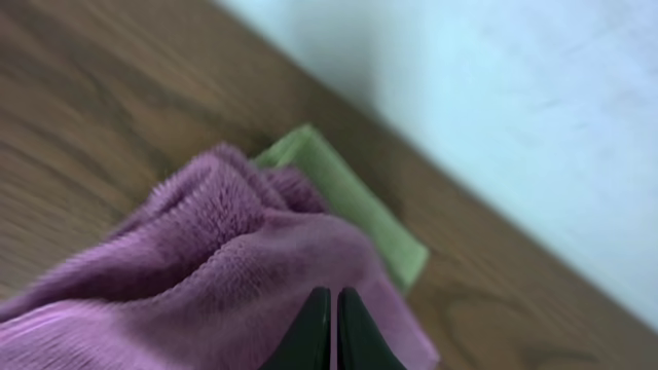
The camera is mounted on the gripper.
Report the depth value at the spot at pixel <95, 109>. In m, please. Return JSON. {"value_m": 0.194}
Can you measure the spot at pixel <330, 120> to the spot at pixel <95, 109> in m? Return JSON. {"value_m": 0.152}
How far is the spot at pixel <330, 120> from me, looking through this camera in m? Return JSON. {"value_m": 0.258}
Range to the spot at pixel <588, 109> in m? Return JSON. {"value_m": 0.227}
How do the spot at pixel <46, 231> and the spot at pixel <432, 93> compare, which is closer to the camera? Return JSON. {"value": "spot at pixel <46, 231>"}
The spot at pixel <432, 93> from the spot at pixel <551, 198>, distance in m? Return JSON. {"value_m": 0.155}
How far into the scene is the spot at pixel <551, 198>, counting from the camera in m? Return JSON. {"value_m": 0.305}
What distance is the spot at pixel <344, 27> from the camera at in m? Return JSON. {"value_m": 0.245}
